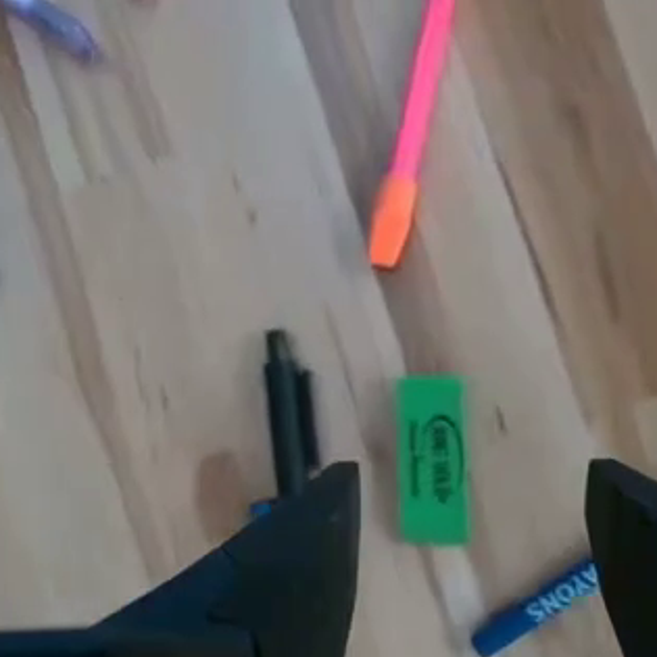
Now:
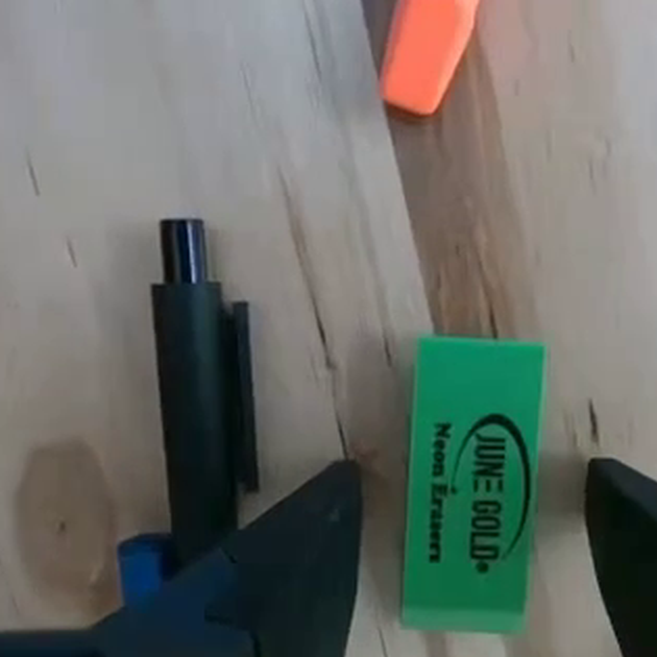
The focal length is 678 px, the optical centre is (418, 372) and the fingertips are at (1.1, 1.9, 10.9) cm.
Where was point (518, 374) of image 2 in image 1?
[450, 392]
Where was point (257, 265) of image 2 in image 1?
[313, 350]
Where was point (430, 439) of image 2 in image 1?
[407, 431]
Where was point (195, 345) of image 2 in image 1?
[285, 393]
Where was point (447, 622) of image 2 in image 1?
[426, 533]
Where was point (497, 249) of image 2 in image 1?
[436, 330]
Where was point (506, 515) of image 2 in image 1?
[452, 469]
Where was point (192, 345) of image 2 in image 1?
[284, 394]
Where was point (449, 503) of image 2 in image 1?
[420, 465]
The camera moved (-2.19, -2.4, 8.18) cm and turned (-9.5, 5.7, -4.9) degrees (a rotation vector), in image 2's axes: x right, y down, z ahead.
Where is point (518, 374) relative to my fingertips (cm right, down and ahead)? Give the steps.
Same point in image 1: (450, 392)
Lens distortion: small
Corrected for the turn = (450, 392) rotated by (9.5, -5.7, 4.9) degrees = (385, 279)
Shift in x = 385 − 518 = -133 px
Pixels from centre = 385 − 418 = -33 px
Depth = (focal length × move right − pixels from centre × move ahead) ÷ shift = (678 × (-2.19) − (-33) × 8.18) ÷ (-133) = (-1484.82 − (-269.94)) ÷ (-133) = -1214.88 ÷ (-133) = 9.1 cm
Right of the camera = (x − centre x) × depth ÷ focal length = (518 − 418) × 9.1 ÷ 678 = 1.3 cm
Down from the camera = (y − centre y) × depth ÷ focal length = (374 − 372) × 9.1 ÷ 678 = 0.0 cm
Offset = (right, down, depth) − fingertips = (1.3, 0.0, 9.1) − (1.1, 1.9, 10.9) = (0.2, -1.9, -1.8) cm
Is that point where the fingertips would close? no
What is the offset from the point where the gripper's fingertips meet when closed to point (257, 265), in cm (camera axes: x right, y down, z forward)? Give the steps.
Same point in image 1: (313, 350)
Lens distortion: small
Corrected for the turn = (313, 350) rotated by (9.5, -5.7, 4.9) degrees = (247, 222)
Shift in y = 222 − 265 = -43 px
Pixels from centre = 222 − 372 = -150 px
Depth = (focal length × move down − pixels from centre × move ahead) ÷ shift = (678 × (-2.4) − (-150) × 8.18) ÷ (-43) = (-1627.2 − (-1227)) ÷ (-43) = -400.2 ÷ (-43) = 9.3 cm
Right of the camera = (x − centre x) × depth ÷ focal length = (257 − 418) × 9.3 ÷ 678 = -2.2 cm
Down from the camera = (y − centre y) × depth ÷ focal length = (265 − 372) × 9.3 ÷ 678 = -1.5 cm
Offset = (right, down, depth) − fingertips = (-2.2, -1.5, 9.3) − (1.1, 1.9, 10.9) = (-3.3, -3.4, -1.6) cm
Is that point where the fingertips would close? no
